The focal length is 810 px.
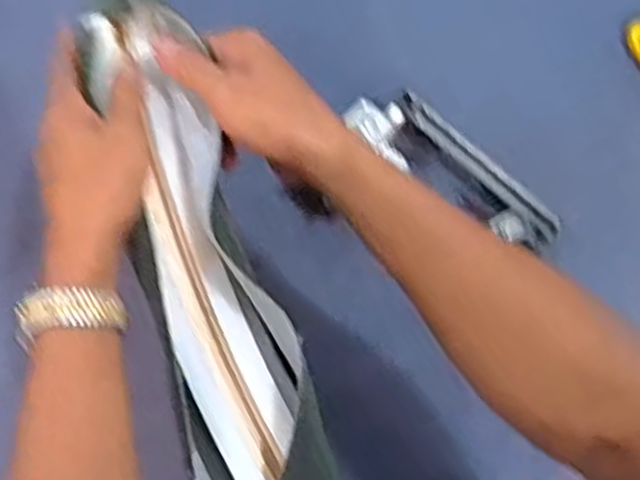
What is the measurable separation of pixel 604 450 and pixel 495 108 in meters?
0.411

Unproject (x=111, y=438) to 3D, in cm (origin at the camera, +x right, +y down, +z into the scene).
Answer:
(-10.6, 10.0, 40.6)

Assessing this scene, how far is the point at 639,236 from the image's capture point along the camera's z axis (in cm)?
75.4

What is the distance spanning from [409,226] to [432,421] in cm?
26.5

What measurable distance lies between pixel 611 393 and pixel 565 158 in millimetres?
371

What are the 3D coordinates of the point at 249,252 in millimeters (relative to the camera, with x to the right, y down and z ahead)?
(-60, 10, 683)

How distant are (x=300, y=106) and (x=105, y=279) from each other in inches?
5.84

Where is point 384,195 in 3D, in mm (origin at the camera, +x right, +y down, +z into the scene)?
(35, -25, 464)

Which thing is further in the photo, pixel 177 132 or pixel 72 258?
pixel 177 132

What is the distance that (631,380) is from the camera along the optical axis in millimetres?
430

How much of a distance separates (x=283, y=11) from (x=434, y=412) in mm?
423

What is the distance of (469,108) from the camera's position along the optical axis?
784 millimetres

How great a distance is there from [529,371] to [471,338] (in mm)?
35

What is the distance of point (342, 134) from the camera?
469 millimetres

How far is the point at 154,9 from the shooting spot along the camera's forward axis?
1.631ft

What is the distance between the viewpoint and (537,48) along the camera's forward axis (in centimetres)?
75.7

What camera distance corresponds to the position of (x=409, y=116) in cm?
70.8

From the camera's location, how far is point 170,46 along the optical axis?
18.95 inches

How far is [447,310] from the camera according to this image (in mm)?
466
